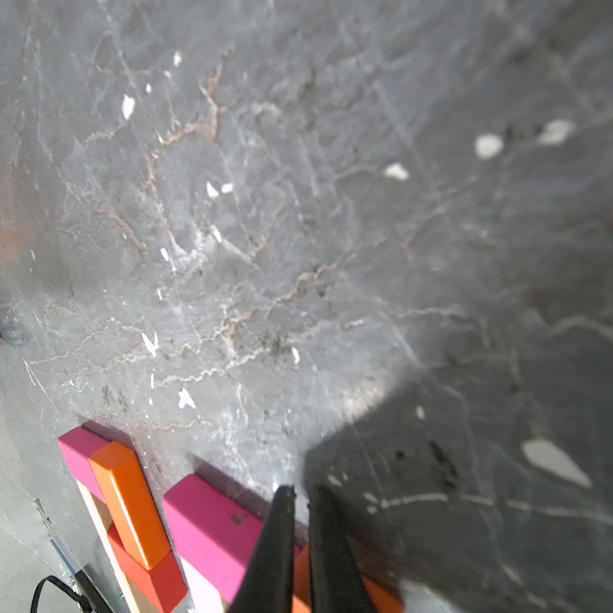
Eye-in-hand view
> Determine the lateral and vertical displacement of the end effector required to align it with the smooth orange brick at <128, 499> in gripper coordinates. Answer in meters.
left: 0.094 m and down: 0.076 m
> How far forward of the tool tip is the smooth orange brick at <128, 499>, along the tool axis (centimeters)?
5.6 cm
